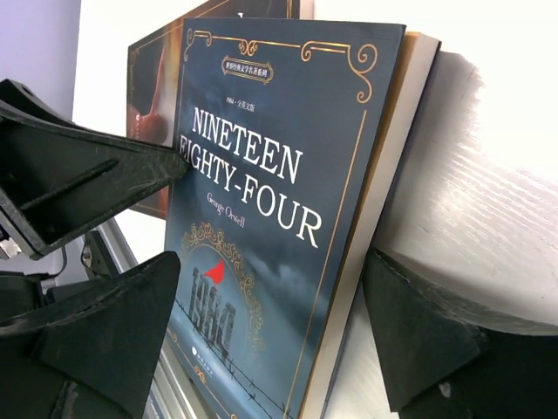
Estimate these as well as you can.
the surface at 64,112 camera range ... 49.7 centimeters
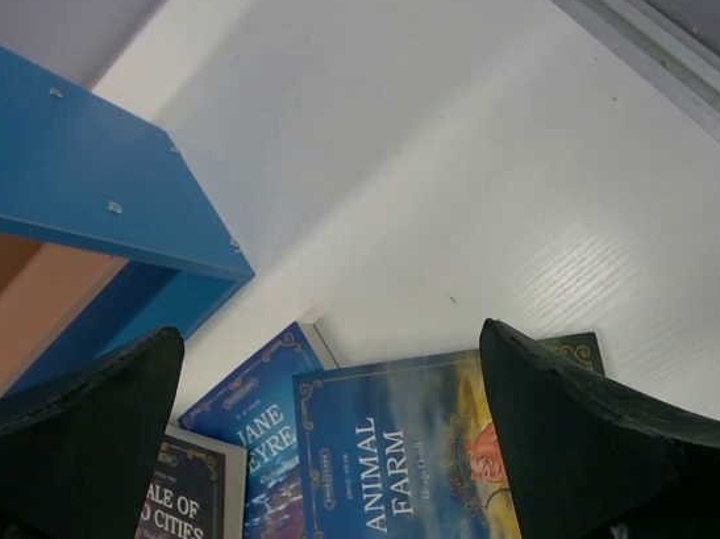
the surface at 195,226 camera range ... 42.0 centimeters
